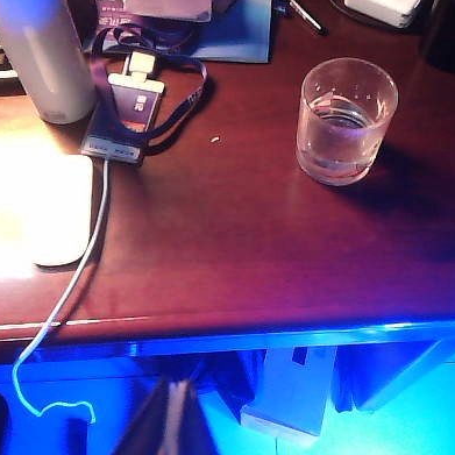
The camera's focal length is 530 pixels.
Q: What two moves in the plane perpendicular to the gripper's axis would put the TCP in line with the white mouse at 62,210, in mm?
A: Go 145 mm left and 181 mm down.
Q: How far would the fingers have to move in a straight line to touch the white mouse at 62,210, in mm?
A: Distance is 413 mm.
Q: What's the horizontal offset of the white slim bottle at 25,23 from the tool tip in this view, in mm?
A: Should be 157 mm left.
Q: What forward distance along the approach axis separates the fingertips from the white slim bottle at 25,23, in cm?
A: 36.7 cm forward.
